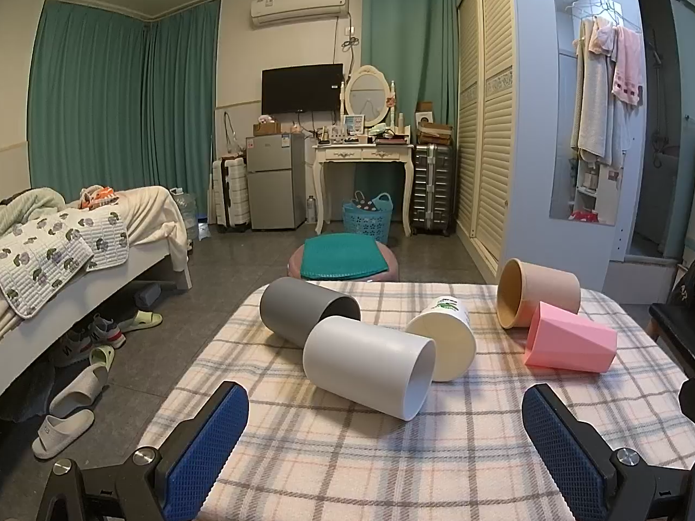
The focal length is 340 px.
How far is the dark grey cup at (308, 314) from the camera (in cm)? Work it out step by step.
Actual size ≈ 6.8 cm
Endpoints: (298, 346), (318, 285)
Apparent size = √((318 - 298)² + (346 - 285)²) = 64 px
Distance from the camera = focal length × actual size / apparent size = 340 × 6.8 / 64 = 36.1 cm
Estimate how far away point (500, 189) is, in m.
1.549
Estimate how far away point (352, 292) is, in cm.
49.8
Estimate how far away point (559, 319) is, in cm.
30.8
